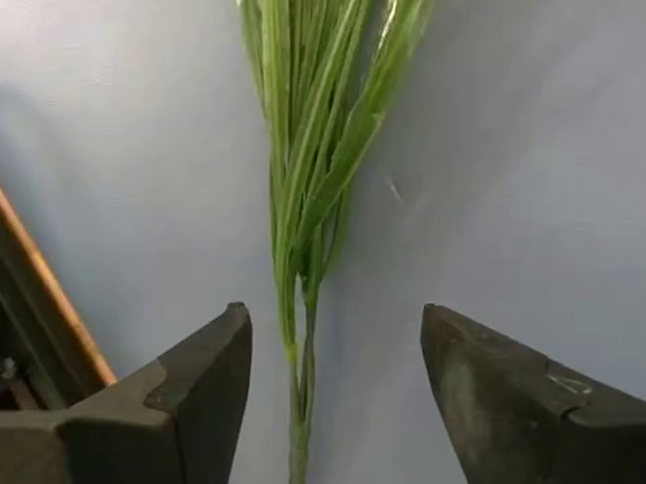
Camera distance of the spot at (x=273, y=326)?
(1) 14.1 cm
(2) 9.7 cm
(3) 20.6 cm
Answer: (1)
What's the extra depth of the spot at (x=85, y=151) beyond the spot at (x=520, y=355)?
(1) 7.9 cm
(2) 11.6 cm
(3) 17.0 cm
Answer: (1)
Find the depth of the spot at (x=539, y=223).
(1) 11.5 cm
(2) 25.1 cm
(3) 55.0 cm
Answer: (1)
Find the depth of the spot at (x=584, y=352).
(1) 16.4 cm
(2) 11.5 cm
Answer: (2)
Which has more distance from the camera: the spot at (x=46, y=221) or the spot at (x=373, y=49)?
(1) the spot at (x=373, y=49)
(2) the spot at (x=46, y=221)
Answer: (2)
